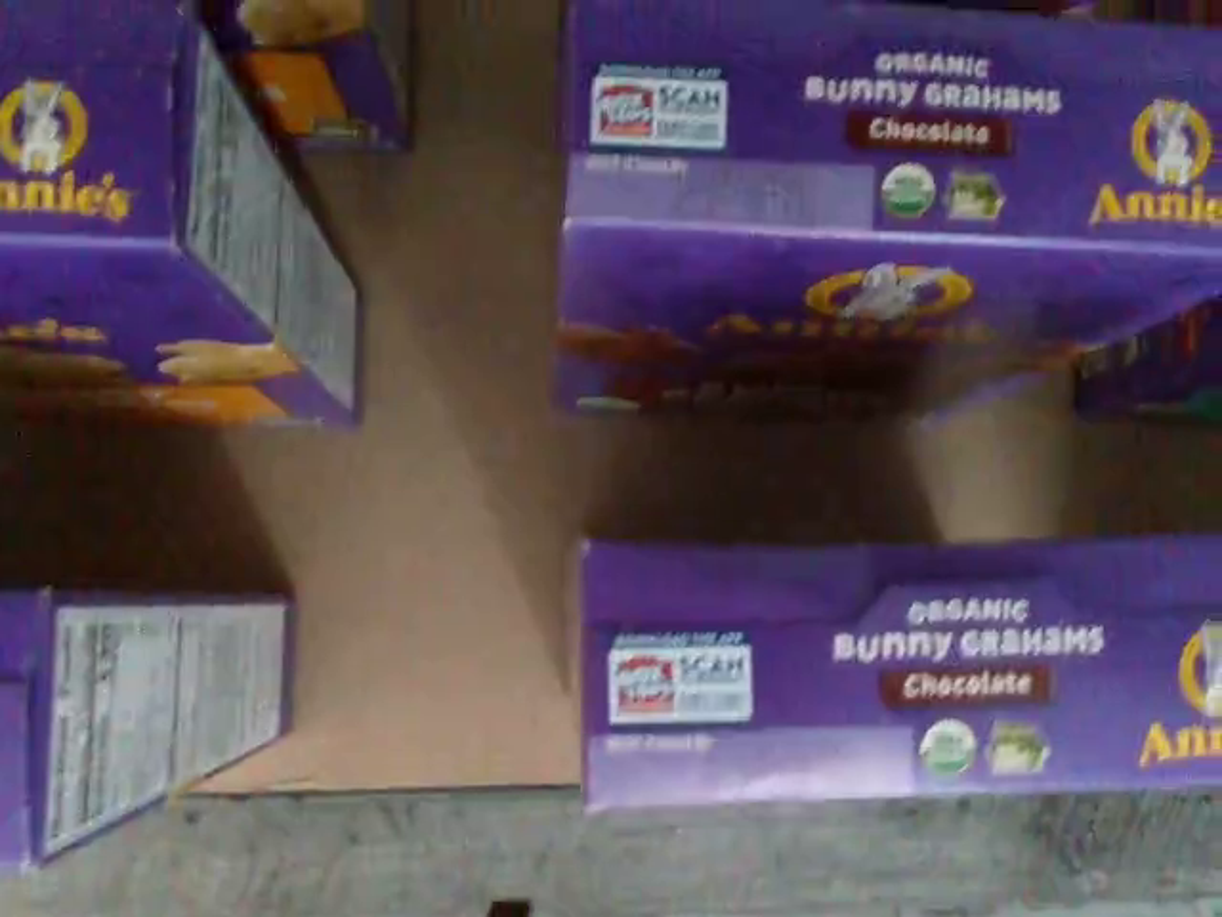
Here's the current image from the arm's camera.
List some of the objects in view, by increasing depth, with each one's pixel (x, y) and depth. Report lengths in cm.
- purple cracker box: [713, 675], 20.0 cm
- purple cracker box: [159, 256], 21.0 cm
- purple cracker box: [787, 207], 21.3 cm
- purple cracker box: [111, 707], 22.7 cm
- purple cracker box: [325, 73], 34.6 cm
- purple cracker box: [1173, 369], 36.8 cm

